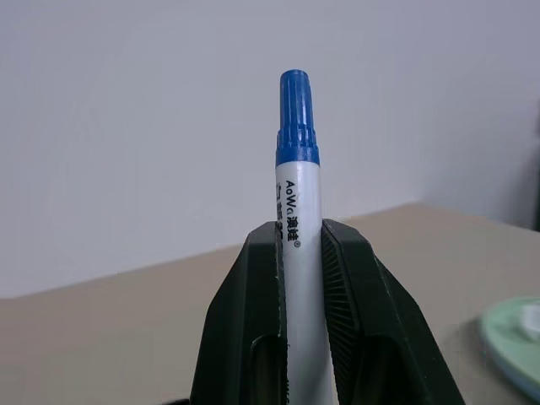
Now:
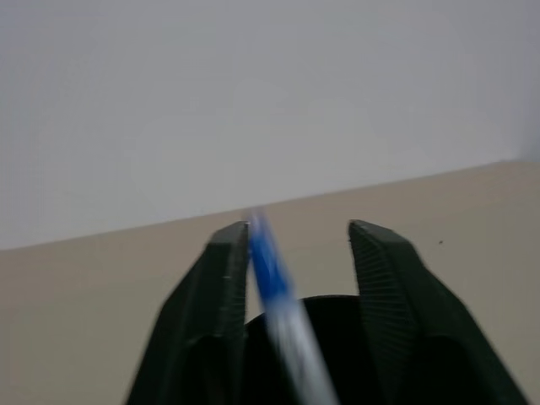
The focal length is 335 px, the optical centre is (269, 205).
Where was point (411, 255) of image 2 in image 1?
on the gripper
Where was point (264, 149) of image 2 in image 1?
[188, 212]
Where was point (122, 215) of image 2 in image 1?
[45, 282]
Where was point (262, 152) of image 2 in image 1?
[186, 214]
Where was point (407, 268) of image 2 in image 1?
on the gripper
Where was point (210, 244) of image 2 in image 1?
on the gripper
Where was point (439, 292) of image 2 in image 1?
on the gripper
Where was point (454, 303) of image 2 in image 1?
on the gripper
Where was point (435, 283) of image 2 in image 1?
on the gripper
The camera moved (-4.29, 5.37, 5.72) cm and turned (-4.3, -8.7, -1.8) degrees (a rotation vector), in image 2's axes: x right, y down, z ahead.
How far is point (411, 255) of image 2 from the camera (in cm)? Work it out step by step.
In image 1: it moves with the camera, so can't triangulate
Estimated depth: about 7.4 cm
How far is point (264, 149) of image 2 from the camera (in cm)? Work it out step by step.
In image 1: (188, 212)
Lens distortion: small
With the camera's turn undone = (188, 212) rotated by (4.3, 8.7, 1.8) degrees = (240, 185)
Parallax in y = 185 - 149 = 36 px
Pixels from centre = 185 - 205 = -20 px
Depth = (focal length * move down - pixels from centre * move ahead) / parallax = (335 * 5.37 - (-20) * 5.72) / 36 = (1798.95 - (-114.4)) / 36 = 1913.35 / 36 = 53.1 cm
